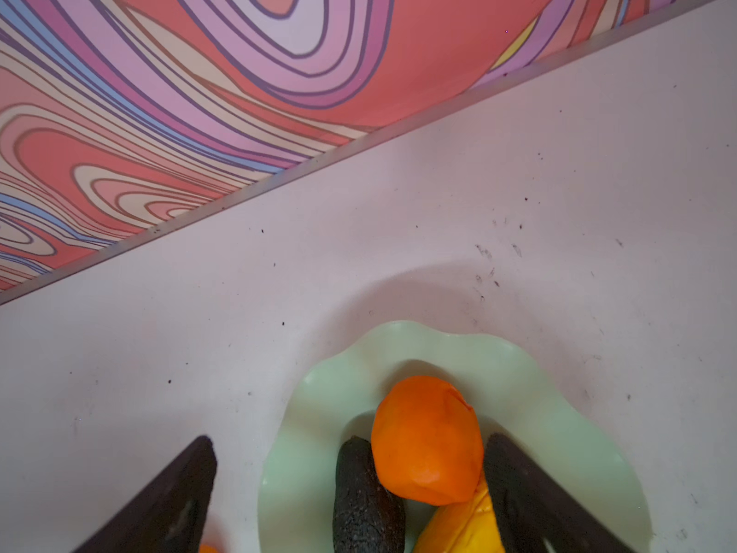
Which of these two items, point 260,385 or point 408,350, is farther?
point 260,385

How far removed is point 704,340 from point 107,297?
0.619 meters

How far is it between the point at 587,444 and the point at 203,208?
46.9cm

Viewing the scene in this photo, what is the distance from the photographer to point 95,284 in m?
0.416

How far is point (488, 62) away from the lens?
35.1 cm

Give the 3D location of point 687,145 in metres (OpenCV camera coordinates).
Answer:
(0.264, -0.102, 0.279)

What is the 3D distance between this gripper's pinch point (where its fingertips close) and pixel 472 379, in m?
0.155

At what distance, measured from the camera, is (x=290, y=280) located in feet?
1.102

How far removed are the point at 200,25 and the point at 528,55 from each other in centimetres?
33.6

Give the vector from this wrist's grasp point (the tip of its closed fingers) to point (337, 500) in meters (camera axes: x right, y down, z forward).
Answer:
(-0.015, 0.100, 0.127)

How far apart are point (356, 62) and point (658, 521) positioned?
0.417 metres

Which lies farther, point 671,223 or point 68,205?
point 68,205

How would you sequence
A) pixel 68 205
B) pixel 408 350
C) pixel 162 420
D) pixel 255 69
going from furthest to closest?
pixel 68 205 → pixel 162 420 → pixel 255 69 → pixel 408 350

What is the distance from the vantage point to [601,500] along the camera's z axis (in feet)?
0.598

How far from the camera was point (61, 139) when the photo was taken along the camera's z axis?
30.9 cm

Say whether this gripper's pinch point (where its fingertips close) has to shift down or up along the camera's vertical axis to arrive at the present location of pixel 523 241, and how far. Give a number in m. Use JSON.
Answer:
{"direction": "up", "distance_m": 0.079}

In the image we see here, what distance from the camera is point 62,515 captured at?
31.8cm

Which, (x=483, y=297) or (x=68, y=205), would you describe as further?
(x=68, y=205)

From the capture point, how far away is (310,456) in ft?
0.769

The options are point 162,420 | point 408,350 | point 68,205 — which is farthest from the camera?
point 68,205

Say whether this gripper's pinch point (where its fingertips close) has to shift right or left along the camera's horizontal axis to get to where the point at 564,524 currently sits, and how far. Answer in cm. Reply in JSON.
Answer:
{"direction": "right", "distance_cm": 4.7}

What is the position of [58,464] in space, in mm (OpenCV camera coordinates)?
(-369, 210, 340)

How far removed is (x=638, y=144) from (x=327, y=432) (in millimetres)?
352

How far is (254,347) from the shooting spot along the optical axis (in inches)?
12.68

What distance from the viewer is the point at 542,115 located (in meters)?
0.320

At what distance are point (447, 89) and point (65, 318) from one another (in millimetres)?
587

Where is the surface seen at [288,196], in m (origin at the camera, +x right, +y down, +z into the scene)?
(-0.099, -0.091, 0.372)
